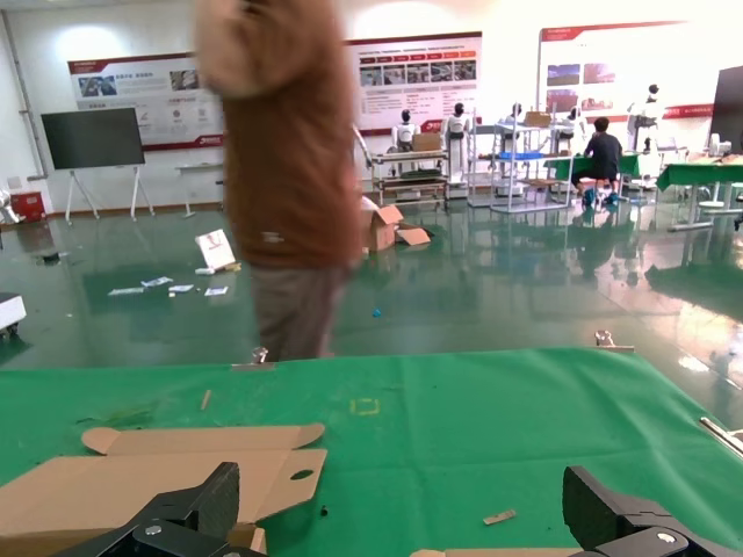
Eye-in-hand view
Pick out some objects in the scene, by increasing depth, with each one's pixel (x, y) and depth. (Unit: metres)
brown cardboard box: [64, 503]; 0.429 m
brown cardboard scrap: [509, 514]; 0.435 m
brown cardboard box: [380, 225]; 4.138 m
brown cardboard box: [543, 120]; 5.695 m
white humanoid robot: [576, 140]; 5.994 m
wall poster board: [607, 69]; 6.015 m
red box: [29, 205]; 6.028 m
white humanoid robot: [646, 115]; 6.046 m
black display screen: [110, 137]; 6.092 m
brown cardboard box: [420, 142]; 6.128 m
white humanoid robot: [456, 128]; 6.144 m
wall poster board: [426, 76]; 6.180 m
white humanoid robot: [403, 134]; 6.303 m

